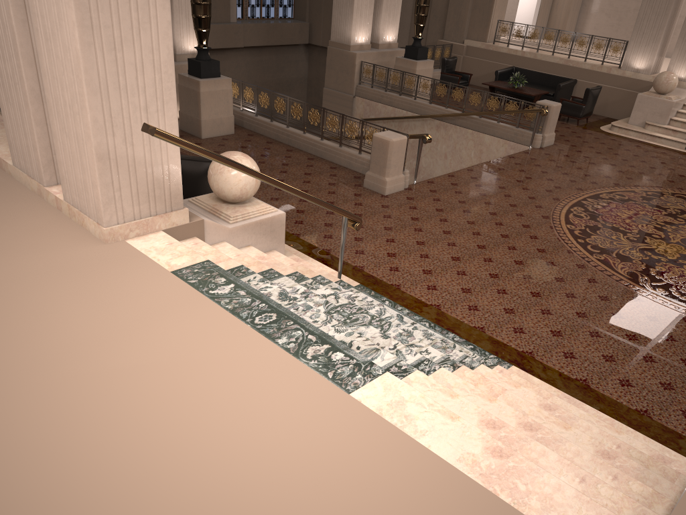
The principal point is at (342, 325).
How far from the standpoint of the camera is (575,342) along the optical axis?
5757mm

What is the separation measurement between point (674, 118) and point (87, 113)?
13339 mm

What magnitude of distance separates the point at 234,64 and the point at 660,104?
1340cm

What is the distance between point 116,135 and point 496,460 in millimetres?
3415

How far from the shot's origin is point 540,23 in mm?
19706

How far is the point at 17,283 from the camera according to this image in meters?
3.95

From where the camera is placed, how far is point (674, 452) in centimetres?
431

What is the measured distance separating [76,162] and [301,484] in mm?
3209

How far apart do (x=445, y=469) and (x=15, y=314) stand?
2757 mm

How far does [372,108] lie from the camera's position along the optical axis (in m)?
14.2

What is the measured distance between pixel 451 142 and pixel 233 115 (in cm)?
497

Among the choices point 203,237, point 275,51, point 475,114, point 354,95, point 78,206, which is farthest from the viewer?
point 275,51

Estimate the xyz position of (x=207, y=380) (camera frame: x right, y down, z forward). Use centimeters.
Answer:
(-75, 31, 327)

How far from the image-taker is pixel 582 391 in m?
5.10

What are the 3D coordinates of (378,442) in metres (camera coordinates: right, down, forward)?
(0.18, 0.59, 2.97)

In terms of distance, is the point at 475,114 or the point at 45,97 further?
the point at 475,114

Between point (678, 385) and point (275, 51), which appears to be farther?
point (275, 51)

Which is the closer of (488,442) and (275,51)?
(488,442)

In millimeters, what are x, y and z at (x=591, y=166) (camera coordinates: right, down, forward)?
(4621, -2952, 10989)

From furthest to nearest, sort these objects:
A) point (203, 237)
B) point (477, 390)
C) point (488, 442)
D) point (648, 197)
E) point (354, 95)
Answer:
point (354, 95) > point (648, 197) > point (203, 237) > point (477, 390) > point (488, 442)

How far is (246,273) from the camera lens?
4639mm

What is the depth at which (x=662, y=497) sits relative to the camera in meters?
3.18

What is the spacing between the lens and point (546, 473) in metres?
2.89
